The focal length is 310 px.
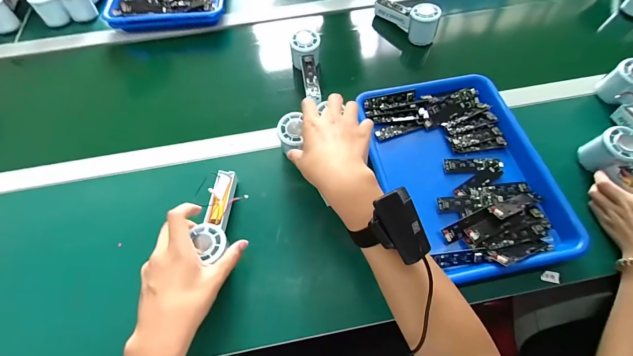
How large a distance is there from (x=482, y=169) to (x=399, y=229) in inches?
10.81

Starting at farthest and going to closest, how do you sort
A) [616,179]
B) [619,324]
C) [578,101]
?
[578,101] > [616,179] > [619,324]

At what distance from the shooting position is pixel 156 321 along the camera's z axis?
32.1 cm

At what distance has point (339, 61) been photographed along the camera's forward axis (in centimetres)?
121.8

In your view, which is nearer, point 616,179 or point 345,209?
point 345,209

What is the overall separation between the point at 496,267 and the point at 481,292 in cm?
17.2

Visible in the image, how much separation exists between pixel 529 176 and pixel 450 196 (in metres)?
0.129

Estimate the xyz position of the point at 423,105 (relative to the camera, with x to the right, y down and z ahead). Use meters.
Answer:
(0.186, -0.125, 0.533)

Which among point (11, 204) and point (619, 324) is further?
point (11, 204)

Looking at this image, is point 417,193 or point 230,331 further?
point 417,193

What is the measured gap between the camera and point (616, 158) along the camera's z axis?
43.9 centimetres

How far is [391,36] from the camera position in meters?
0.703

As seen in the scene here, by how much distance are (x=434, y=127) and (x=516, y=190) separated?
0.158 m

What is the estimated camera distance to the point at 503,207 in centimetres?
43.9

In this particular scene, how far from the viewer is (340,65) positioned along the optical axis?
121.8 centimetres

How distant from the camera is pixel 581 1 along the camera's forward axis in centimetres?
103.1

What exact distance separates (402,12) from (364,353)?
26.93 inches

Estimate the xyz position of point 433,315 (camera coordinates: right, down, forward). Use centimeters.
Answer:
(12.5, 14.7, 33.0)

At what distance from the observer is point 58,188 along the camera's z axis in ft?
1.685

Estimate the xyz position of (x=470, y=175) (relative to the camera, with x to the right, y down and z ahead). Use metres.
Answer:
(0.243, -0.005, 0.483)

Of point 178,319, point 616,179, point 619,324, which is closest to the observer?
point 178,319

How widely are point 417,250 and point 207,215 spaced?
0.954ft

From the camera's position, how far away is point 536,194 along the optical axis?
17.79 inches
